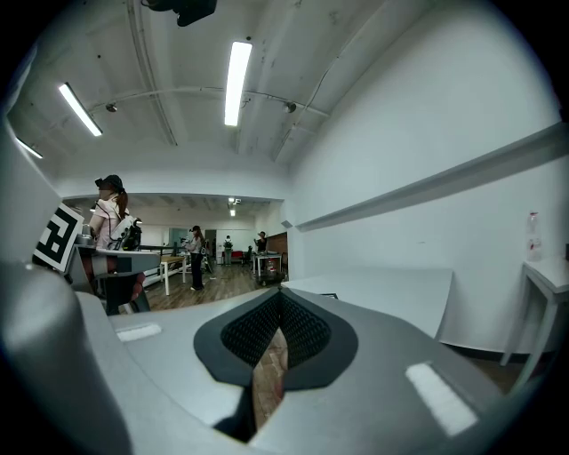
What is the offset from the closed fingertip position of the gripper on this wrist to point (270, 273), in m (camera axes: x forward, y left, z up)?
(3.565, 0.316, -1.381)

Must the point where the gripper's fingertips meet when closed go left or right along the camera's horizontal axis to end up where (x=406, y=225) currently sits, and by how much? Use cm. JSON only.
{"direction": "right", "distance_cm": 112.3}

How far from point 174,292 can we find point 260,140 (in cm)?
369.6

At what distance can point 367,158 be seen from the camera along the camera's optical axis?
118.2cm

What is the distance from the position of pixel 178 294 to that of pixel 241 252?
4263mm

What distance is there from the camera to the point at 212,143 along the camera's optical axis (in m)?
2.557

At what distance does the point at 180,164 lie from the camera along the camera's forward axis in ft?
7.581

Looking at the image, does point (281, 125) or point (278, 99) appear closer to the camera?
point (278, 99)

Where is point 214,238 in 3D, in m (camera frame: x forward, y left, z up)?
(6.134, 3.290, -0.767)

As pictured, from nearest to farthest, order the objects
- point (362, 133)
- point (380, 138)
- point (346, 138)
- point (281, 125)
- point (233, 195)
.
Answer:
point (380, 138) < point (362, 133) < point (346, 138) < point (281, 125) < point (233, 195)

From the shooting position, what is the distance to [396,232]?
1.047 m

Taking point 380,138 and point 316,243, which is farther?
point 316,243

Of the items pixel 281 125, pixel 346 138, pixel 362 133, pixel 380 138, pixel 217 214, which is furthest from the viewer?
pixel 217 214

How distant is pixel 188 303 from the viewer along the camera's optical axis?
1.857 metres

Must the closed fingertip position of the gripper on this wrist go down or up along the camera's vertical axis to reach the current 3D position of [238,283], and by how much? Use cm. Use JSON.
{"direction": "down", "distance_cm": 159.2}

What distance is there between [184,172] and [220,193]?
91.1cm

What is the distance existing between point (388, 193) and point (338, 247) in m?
1.025

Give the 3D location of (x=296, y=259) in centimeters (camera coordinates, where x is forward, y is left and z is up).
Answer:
(279.5, -30.8, -77.2)

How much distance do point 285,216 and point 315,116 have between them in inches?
77.78

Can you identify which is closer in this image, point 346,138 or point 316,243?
point 346,138

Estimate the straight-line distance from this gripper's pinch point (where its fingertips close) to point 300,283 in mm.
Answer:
944

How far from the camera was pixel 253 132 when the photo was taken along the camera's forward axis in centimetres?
229.1

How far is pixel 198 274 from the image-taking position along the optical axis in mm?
2748

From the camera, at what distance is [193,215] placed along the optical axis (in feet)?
18.965

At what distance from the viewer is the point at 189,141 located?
2.371m

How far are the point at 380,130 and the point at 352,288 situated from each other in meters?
1.442

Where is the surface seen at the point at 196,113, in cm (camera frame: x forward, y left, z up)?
(171.6, 149.0, 192.3)
